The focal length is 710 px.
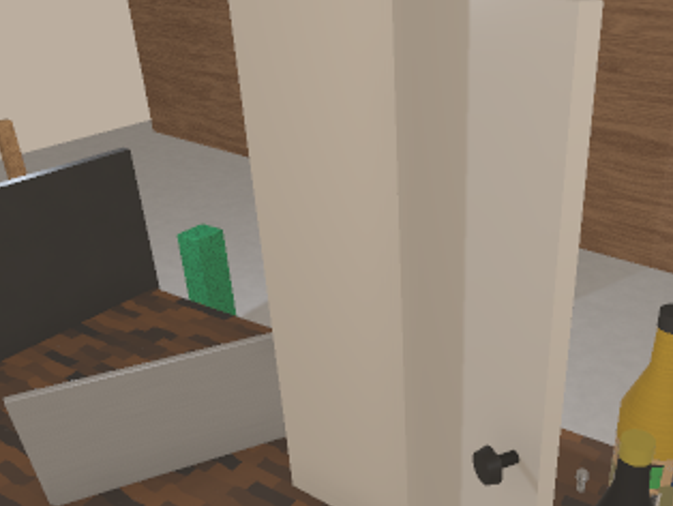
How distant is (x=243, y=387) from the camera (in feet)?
2.936

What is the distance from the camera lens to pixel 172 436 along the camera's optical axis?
0.905 m

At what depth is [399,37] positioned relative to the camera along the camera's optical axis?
1.778ft

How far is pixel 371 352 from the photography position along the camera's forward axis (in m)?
0.710

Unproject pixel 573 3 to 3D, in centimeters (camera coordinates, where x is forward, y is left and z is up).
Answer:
(33.8, -11.3, 11.9)

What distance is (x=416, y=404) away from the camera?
25.89 inches

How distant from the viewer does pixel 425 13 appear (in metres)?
0.493

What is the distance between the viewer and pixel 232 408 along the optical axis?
913 millimetres

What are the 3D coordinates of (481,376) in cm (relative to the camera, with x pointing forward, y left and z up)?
(51.1, -10.7, -9.1)

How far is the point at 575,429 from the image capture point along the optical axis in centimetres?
208.7
